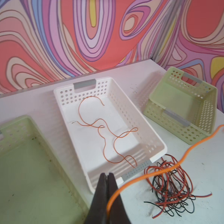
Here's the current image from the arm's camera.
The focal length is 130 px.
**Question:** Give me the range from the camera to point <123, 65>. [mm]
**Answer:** 711mm

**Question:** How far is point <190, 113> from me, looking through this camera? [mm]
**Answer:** 548mm

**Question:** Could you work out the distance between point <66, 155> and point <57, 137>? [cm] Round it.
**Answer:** 6cm

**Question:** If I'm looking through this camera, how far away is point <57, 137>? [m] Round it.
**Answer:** 0.37m

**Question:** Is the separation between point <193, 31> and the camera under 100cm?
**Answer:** yes

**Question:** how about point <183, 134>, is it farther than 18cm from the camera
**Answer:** yes

